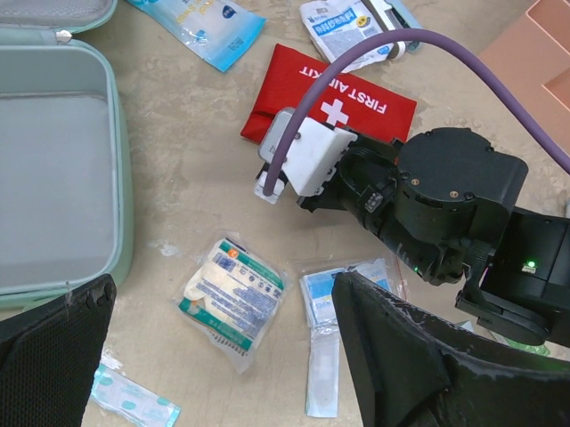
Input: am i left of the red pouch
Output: Yep.
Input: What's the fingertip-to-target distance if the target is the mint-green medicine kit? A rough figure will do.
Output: 326 millimetres.
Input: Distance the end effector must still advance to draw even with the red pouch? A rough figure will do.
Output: 322 millimetres.
